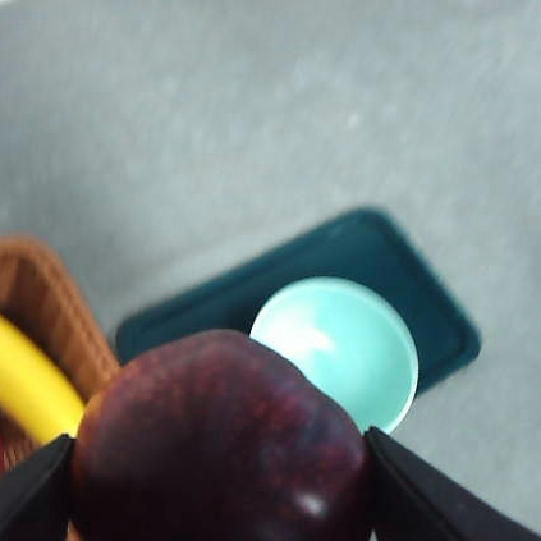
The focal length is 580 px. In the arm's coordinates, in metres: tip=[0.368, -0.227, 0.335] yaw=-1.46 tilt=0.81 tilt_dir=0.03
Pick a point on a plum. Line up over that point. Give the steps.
Plum: pixel (223, 473)
Where the gripper would land: (226, 447)
Offset right in the image: about -0.003 m
Offset up in the image: about -0.011 m
Image right, in the arm's axes = (cos(yaw), sin(yaw)) = (cos(-1.46), sin(-1.46)) = (0.111, -0.994)
Image up, in the arm's axes = (-sin(yaw), cos(yaw)) = (0.994, 0.111)
Move = offset right * image right + offset up * image up = -0.003 * (0.111, -0.994) + (-0.011) * (0.994, 0.111) = (-0.011, 0.002) m
Goal = tip + move = (0.368, -0.227) + (-0.011, 0.002) = (0.357, -0.225) m
Length of the move = sqrt((-0.011)^2 + 0.002^2) = 0.011 m
Lined up before moving (within 0.02 m)? 0.011 < 0.02, so yes
